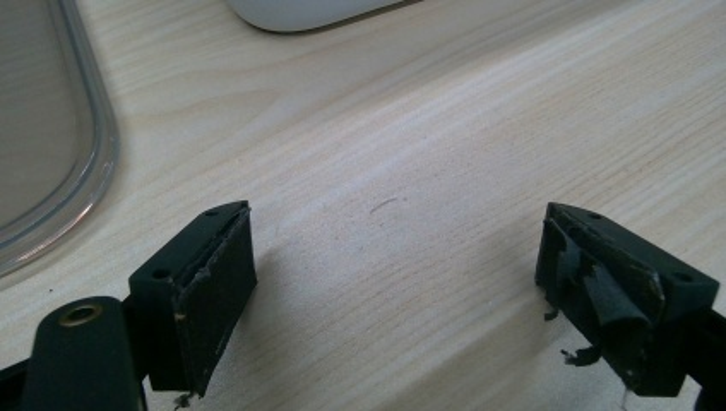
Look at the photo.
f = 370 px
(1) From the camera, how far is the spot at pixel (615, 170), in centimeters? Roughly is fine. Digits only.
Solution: 12
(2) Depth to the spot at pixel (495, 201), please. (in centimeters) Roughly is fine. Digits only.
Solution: 11
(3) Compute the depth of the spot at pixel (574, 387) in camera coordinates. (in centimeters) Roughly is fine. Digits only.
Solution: 9
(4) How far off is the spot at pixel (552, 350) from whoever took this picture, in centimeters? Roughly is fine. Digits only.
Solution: 9
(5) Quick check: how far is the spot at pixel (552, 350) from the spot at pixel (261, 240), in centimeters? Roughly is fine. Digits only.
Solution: 8
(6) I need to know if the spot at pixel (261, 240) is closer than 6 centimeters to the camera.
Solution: No
